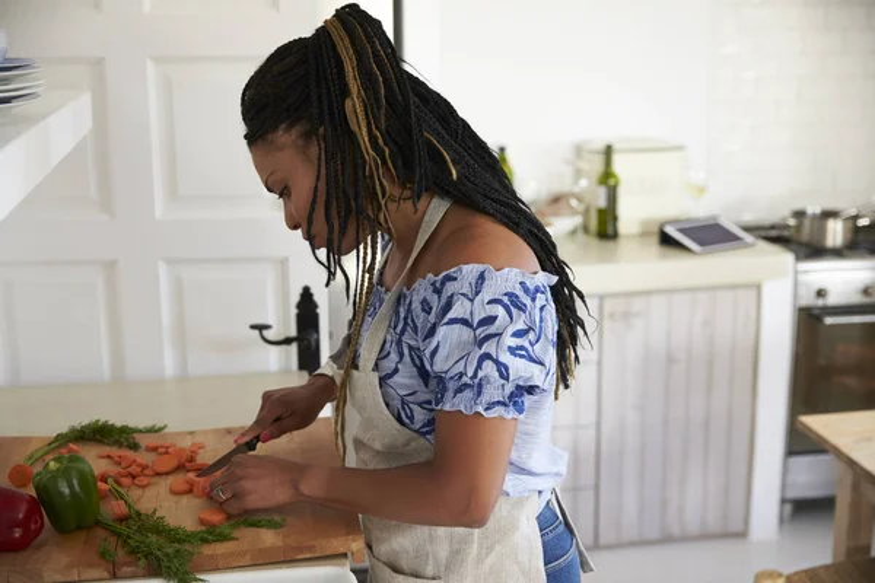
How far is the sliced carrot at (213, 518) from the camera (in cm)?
162.3
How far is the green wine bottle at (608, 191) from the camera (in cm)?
397.3
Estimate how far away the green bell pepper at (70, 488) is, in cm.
160.7
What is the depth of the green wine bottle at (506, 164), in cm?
393.9
